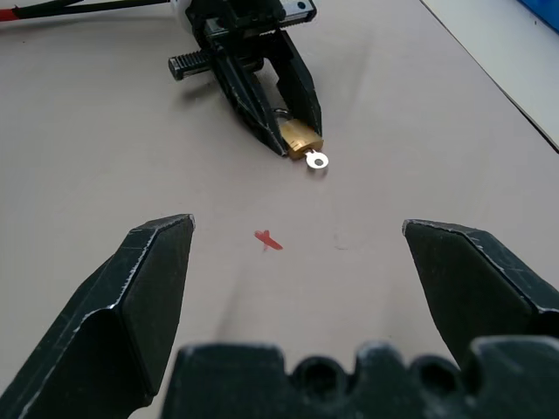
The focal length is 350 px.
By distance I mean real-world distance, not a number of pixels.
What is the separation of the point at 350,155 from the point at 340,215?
0.145ft

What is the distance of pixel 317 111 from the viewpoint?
21.5cm

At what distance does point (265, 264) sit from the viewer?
17.0cm

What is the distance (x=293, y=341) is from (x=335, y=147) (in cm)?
12.0

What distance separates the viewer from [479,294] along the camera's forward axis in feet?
0.229

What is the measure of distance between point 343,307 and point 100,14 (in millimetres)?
291

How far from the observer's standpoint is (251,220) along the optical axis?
0.606 feet

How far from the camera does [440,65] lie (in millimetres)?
264

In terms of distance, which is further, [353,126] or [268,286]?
[353,126]

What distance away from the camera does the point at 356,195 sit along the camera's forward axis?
19.6 cm

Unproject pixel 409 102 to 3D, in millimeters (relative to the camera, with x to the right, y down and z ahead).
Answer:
(93, -74, 238)

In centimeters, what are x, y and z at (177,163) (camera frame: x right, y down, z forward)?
(-5.7, -2.7, 20.5)

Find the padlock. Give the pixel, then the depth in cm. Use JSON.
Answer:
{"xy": [299, 139], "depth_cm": 20.9}

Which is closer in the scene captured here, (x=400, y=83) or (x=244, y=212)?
(x=244, y=212)

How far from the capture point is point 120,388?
63 millimetres

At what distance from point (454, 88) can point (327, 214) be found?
15.0 centimetres

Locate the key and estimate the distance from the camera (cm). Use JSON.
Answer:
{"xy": [316, 159], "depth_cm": 20.6}

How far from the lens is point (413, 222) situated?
0.119 meters

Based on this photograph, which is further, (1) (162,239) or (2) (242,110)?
(2) (242,110)
